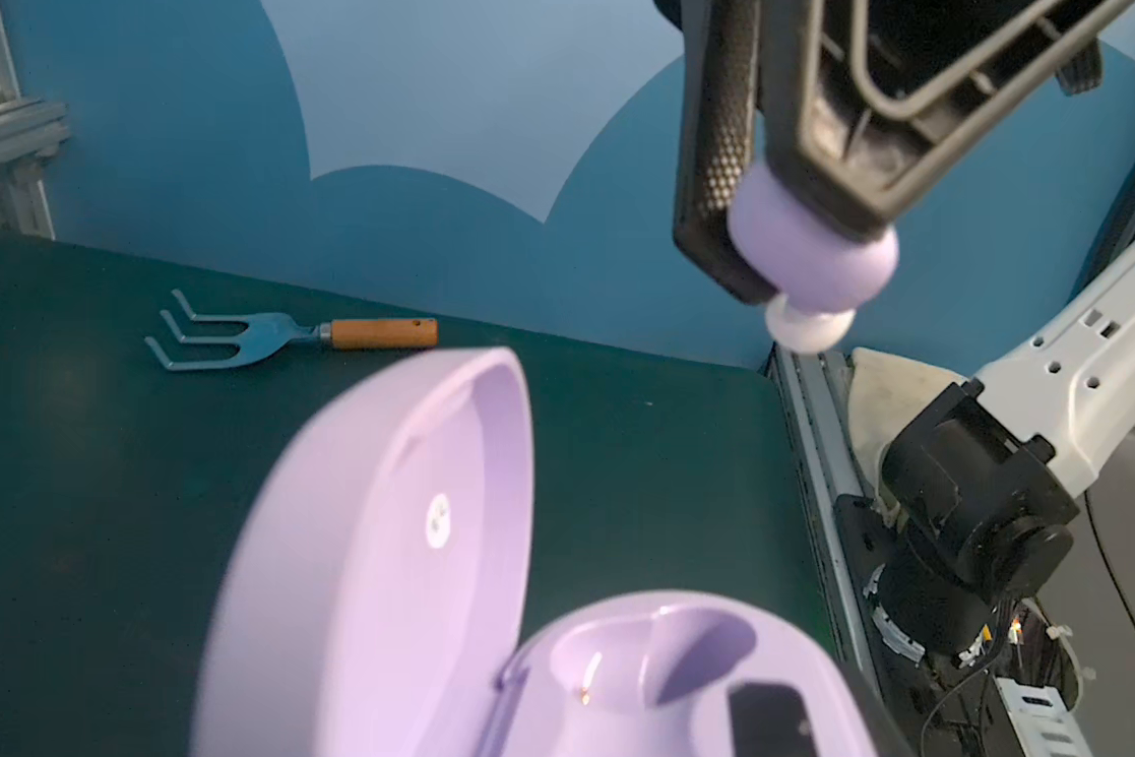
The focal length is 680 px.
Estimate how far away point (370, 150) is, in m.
0.603
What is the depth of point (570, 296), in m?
0.672
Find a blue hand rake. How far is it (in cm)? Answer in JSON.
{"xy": [264, 335], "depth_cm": 52.6}
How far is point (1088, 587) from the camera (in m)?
0.501
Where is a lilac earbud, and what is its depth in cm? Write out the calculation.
Location: (812, 268)
Endpoints: (728, 231), (866, 301)
Apparent size = √((866 − 728)² + (301 − 231)²) = 155 px
True size ≈ 1.9 cm
Depth = focal length × true size / apparent size = 680 × 1.9 / 155 = 8.3 cm
